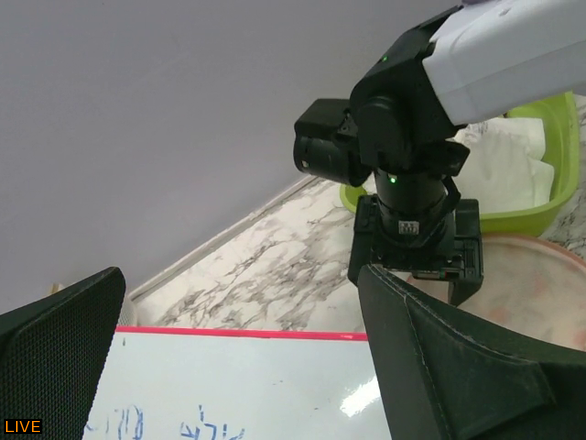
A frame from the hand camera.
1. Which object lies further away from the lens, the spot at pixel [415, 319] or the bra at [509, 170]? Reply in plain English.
The bra at [509, 170].
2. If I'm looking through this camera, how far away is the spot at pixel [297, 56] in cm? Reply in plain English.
It's 66.4 cm away.
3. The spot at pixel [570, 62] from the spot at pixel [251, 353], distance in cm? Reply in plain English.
Just about 28.5 cm.
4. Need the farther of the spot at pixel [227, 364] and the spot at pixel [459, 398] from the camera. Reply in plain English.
The spot at pixel [227, 364] is further.
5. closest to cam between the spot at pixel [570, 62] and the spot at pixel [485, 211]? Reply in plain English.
The spot at pixel [570, 62], by the look of it.
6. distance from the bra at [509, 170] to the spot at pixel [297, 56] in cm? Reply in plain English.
Estimated: 36.7 cm.
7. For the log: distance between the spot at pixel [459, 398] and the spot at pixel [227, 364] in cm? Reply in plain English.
About 28.5 cm, straight-line.
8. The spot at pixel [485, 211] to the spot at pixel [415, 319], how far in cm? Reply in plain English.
It's about 45.4 cm.
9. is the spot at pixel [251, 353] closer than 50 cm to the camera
Yes.
